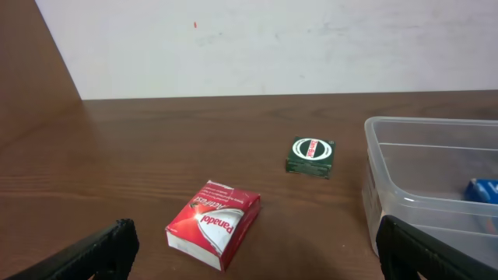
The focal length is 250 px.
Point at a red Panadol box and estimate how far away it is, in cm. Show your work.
Location: (214, 225)
Edges: (192, 256), (231, 188)
Size in pixels = √((231 − 192)² + (256 − 188)²) = 78 px
Actual size ≈ 8.2 cm
Distance from the camera = focal length × actual size / size in pixels = 250 × 8.2 / 78 = 26.3 cm
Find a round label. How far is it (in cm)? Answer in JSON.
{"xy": [312, 155], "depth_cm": 35.7}
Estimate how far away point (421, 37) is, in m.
0.508
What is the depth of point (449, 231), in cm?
20.3
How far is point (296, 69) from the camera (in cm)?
57.5
